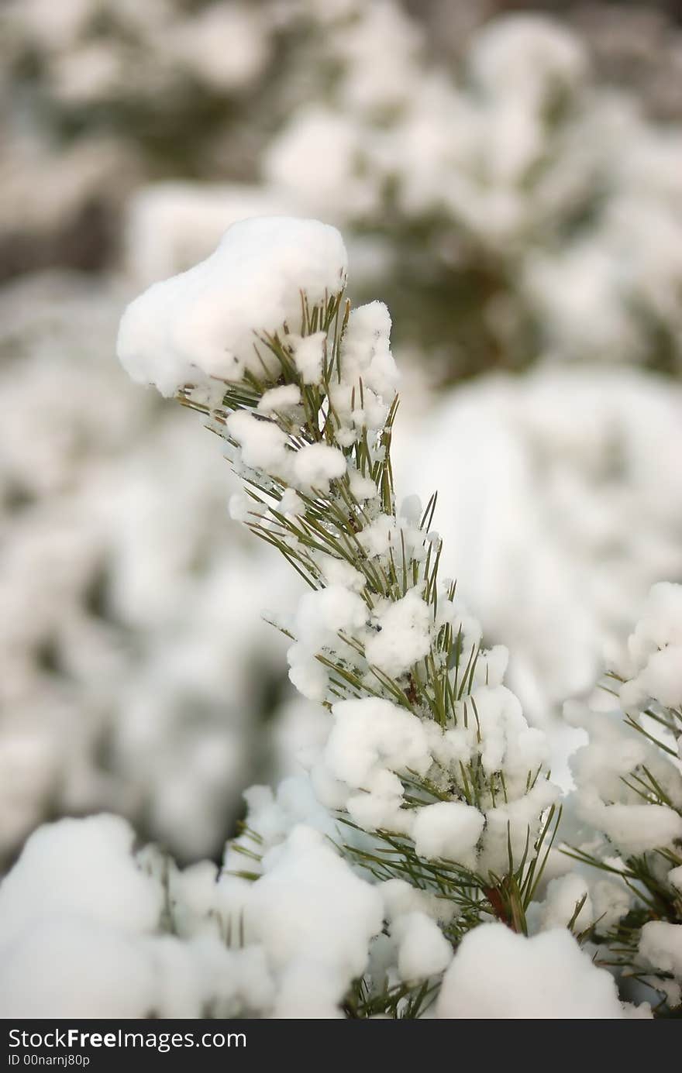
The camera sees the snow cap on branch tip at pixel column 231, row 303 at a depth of 29.4 centimetres.
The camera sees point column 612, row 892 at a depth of 35.5 centimetres.
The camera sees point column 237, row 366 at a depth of 30.2 centimetres.
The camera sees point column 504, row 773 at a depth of 33.3 centimetres.
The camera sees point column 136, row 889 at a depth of 31.6 centimetres.
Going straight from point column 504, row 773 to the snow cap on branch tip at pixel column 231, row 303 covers 17.2 centimetres.
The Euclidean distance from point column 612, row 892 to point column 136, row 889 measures 16.3 centimetres.
